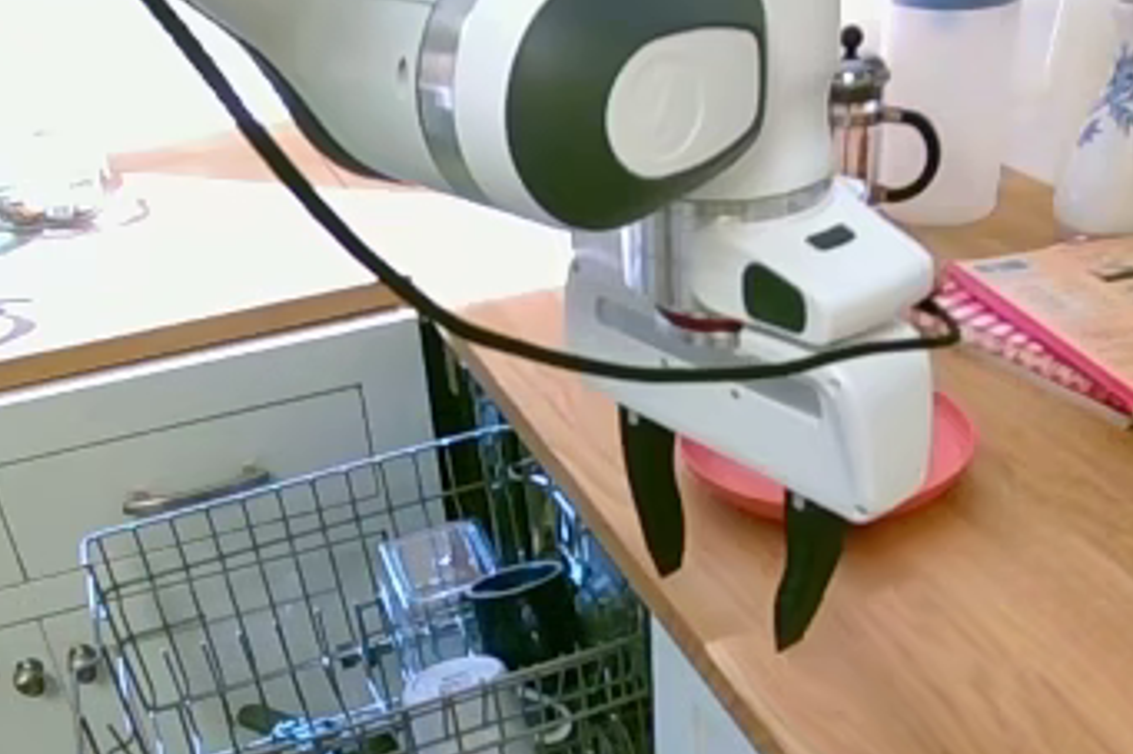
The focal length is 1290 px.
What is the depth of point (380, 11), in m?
0.445
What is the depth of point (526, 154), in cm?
41.0
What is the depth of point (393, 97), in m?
0.446
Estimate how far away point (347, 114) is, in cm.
47.0
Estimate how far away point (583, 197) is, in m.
0.421
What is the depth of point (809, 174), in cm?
49.7
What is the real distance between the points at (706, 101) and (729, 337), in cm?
12.7
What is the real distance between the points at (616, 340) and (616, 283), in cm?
2.9
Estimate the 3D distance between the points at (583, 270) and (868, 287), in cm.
16.6
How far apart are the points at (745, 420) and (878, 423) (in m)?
0.073
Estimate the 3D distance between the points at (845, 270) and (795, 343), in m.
0.033
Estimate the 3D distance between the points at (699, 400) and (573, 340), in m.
0.090
